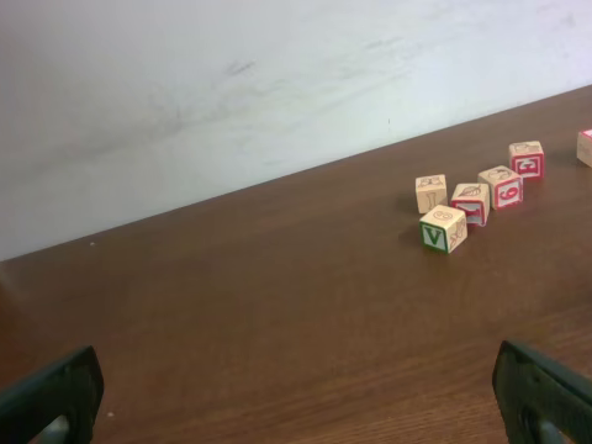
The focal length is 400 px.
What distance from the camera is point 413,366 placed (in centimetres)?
27.8

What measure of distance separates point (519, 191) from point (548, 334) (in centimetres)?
17.1

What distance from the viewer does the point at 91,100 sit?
1.856 feet

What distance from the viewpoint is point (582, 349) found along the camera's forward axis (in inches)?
9.87

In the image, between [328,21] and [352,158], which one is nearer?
[328,21]

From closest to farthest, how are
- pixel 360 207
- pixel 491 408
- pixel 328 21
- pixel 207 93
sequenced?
pixel 491 408, pixel 360 207, pixel 328 21, pixel 207 93

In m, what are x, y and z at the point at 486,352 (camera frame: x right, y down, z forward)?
(0.130, 0.089, 0.270)

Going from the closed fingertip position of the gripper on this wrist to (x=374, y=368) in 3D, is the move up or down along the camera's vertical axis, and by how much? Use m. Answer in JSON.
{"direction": "down", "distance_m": 0.071}

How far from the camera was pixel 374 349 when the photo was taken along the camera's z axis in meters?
0.300

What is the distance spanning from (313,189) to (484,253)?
0.263m

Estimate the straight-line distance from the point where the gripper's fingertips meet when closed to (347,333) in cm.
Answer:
23.7

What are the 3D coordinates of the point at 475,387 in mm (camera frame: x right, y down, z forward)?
(114, 105, 251)

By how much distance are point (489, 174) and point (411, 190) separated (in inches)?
3.82

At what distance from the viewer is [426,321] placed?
0.309 meters

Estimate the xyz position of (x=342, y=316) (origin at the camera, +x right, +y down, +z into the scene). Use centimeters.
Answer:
(3.9, 8.0, 33.9)

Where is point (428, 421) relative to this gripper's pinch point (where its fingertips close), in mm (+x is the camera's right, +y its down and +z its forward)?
(81, 88, 147)

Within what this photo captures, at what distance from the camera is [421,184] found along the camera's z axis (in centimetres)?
42.5

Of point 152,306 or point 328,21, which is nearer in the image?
point 152,306

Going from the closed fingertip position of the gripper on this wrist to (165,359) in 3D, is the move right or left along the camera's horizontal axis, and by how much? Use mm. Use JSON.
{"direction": "left", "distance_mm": 117}

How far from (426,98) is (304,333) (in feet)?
1.365

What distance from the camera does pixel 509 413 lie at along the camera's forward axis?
0.287 ft

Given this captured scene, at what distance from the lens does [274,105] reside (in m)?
0.581

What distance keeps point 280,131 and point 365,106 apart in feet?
0.428

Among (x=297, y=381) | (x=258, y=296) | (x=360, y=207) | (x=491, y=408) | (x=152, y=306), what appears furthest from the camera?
(x=360, y=207)

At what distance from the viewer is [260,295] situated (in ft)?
1.300

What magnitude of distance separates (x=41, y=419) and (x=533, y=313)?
1.001 ft

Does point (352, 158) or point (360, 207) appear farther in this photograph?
point (352, 158)
